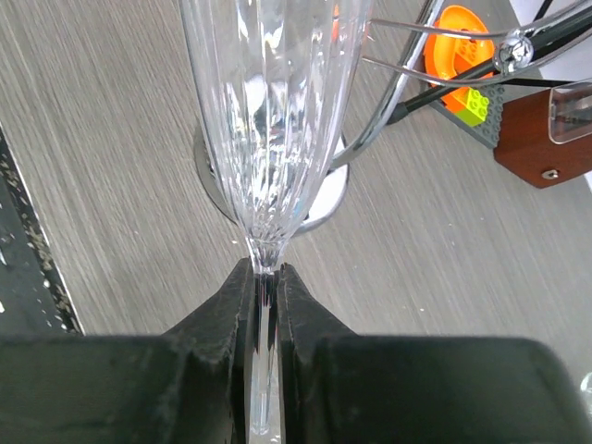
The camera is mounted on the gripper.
**Question:** Which has more distance from the camera: pixel (x=484, y=328) or pixel (x=579, y=272)?
(A) pixel (x=484, y=328) (B) pixel (x=579, y=272)
**Answer:** B

**Question:** What's the spatial distance between pixel (x=4, y=90) and pixel (x=484, y=328)?
(A) 503 mm (B) 787 mm (C) 1230 mm (D) 1923 mm
**Answer:** A

**Question:** Camera distance of pixel (x=235, y=159)?
(A) 102 mm (B) 50 mm (C) 35 mm (D) 71 mm
**Answer:** A

